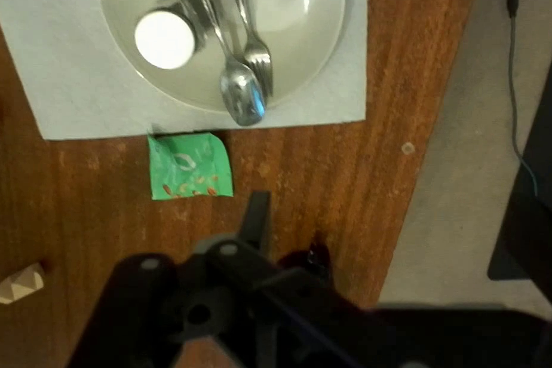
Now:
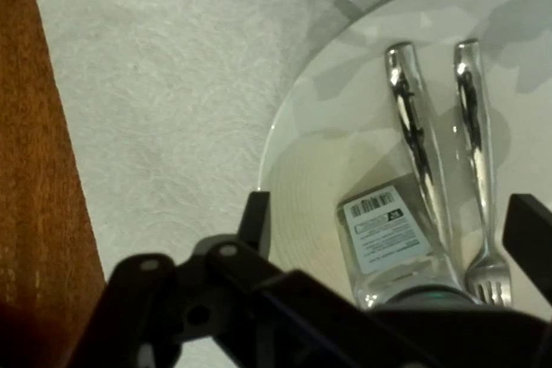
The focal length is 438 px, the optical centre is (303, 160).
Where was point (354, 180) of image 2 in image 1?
out of view
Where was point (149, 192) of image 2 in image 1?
out of view
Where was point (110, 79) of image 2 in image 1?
out of view
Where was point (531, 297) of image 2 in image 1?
[282, 66]
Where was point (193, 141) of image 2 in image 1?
out of view
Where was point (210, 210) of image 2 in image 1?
[76, 11]
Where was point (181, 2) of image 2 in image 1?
out of view
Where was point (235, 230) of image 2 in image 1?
[95, 26]
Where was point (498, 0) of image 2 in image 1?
out of view
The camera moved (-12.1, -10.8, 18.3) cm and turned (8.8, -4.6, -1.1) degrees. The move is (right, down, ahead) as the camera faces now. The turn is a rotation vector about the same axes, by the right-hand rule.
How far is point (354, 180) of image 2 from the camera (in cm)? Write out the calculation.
Match in image 1: out of view, so can't triangulate
Estimated depth ~ 24.8 cm
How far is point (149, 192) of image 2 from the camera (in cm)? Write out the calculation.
Match in image 1: out of view, so can't triangulate
Estimated depth ~ 25.9 cm
